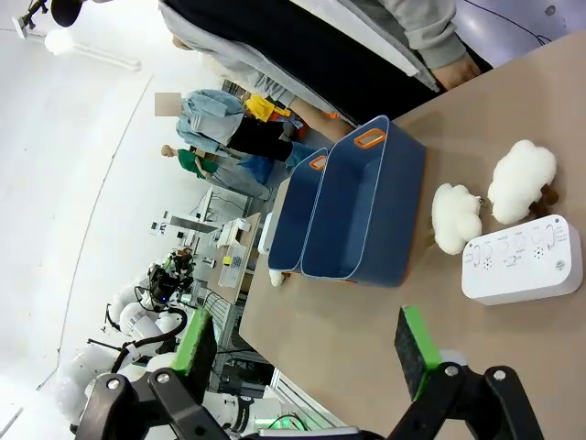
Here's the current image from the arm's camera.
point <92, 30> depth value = 3.41 meters.
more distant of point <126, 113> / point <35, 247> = Point <126, 113>.
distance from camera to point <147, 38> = 3.66 meters.
